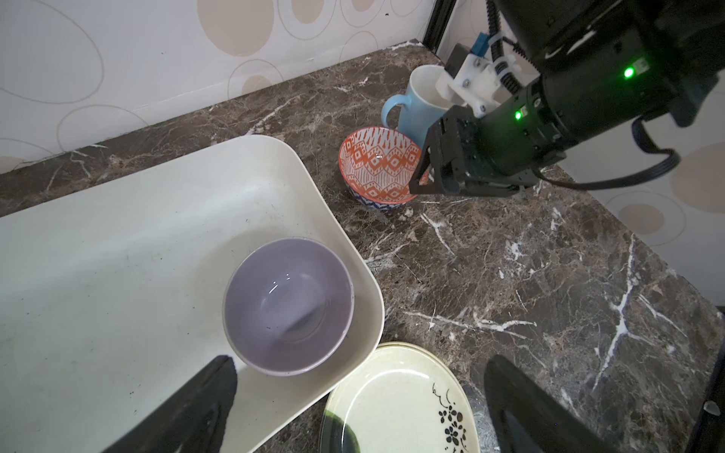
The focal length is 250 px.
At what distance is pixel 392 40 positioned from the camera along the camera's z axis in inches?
21.78

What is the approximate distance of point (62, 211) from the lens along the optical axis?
0.761 ft

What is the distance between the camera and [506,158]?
0.211m

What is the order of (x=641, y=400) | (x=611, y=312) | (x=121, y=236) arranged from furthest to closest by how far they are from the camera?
(x=611, y=312), (x=641, y=400), (x=121, y=236)

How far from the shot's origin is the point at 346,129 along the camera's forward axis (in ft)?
1.384

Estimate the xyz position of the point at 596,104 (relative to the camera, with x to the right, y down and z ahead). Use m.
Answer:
(0.144, -0.069, 0.155)

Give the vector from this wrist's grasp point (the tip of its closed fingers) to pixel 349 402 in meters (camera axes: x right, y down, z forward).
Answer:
(-0.010, 0.109, 0.152)

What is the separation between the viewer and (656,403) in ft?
1.000

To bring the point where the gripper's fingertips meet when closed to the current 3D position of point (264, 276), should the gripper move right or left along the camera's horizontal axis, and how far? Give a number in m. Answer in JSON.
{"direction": "left", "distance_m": 0.098}

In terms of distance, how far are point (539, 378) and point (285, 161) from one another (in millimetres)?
383

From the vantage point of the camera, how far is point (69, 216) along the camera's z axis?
0.783 feet

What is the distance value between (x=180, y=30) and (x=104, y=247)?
0.269m

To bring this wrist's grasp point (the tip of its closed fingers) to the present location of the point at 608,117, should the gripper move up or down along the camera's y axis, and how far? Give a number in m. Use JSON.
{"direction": "up", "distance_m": 0.113}

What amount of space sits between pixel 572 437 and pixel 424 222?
1.028 feet

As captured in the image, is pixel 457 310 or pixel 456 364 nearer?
pixel 456 364

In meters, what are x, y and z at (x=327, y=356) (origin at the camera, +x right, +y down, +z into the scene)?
(-0.027, 0.102, 0.212)

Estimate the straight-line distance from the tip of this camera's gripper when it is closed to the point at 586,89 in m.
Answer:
0.199

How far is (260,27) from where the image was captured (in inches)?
15.23

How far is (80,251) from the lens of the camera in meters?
0.268

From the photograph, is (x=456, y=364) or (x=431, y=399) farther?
(x=456, y=364)

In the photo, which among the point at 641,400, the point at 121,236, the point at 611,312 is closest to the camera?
the point at 121,236

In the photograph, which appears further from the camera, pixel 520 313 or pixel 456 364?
pixel 520 313

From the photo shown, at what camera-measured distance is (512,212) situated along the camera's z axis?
0.398m

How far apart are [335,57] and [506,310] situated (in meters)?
0.500

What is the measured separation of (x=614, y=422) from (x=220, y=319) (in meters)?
0.453

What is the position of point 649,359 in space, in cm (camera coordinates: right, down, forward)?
(37.1, 16.0, 32.7)

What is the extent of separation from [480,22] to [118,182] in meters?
0.662
